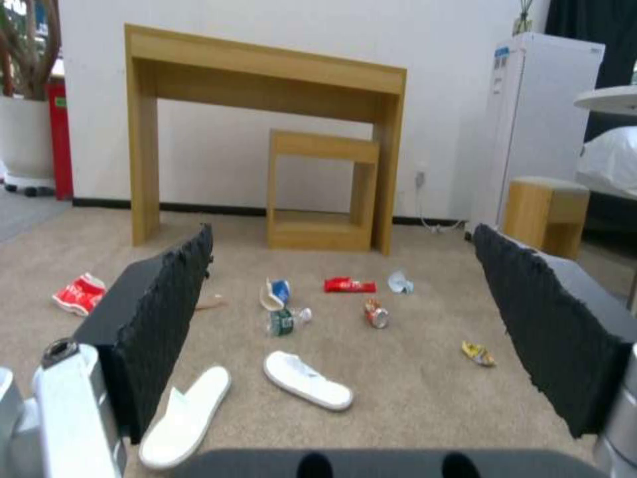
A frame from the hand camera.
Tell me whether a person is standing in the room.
No, there is no person in view.
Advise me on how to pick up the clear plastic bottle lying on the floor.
Grip it gently around the middle of its body, since thin plastic can crumple or slip if squeezed hard.
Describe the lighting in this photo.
The room is brightly and fairly evenly lit, with only soft shadows on the floor.
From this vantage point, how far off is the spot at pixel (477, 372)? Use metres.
1.01 m.
